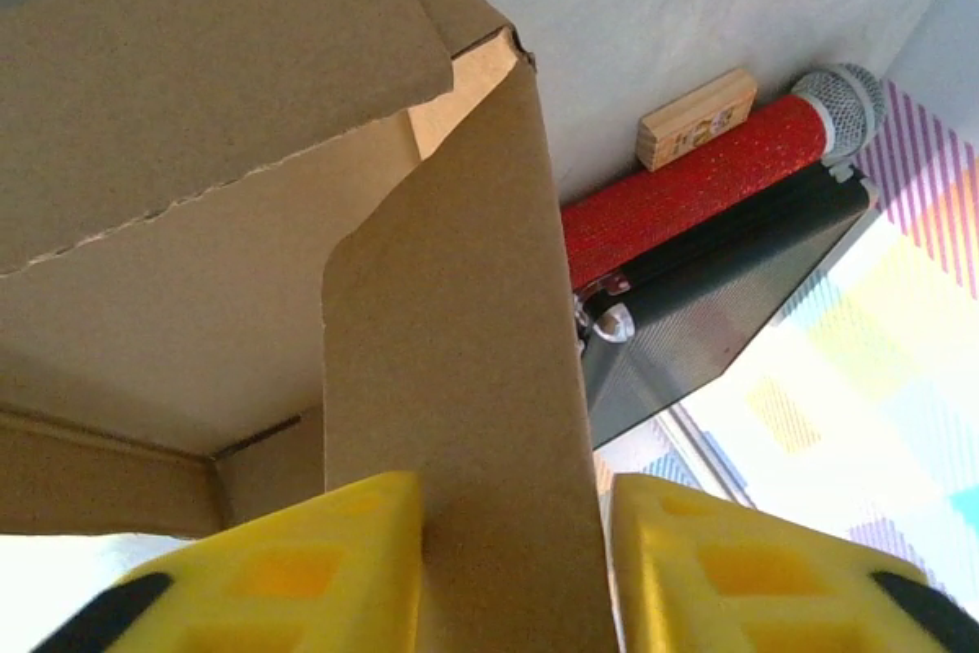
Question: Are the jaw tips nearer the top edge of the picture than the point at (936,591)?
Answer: yes

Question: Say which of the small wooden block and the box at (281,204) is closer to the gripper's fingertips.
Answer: the box

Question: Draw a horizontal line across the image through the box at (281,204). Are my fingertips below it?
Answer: yes

